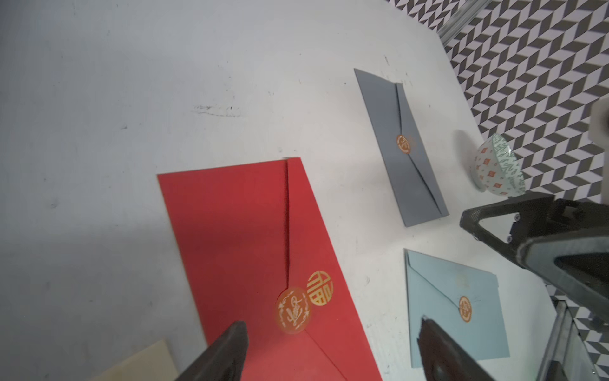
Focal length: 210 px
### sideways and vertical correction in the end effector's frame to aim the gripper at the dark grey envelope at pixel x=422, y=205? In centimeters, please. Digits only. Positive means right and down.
(+14.1, +5.0)

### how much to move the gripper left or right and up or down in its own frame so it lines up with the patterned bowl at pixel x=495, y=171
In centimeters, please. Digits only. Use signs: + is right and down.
(+29.8, +2.9)

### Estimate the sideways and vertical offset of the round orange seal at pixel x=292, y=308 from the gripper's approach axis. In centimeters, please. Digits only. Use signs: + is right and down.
(-2.4, +5.7)

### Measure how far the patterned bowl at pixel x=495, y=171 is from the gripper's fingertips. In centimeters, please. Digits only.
41.8

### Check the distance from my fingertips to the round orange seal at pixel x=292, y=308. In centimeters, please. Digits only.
8.1

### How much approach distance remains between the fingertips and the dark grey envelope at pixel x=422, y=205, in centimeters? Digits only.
20.8

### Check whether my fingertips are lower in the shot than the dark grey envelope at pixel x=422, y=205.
yes

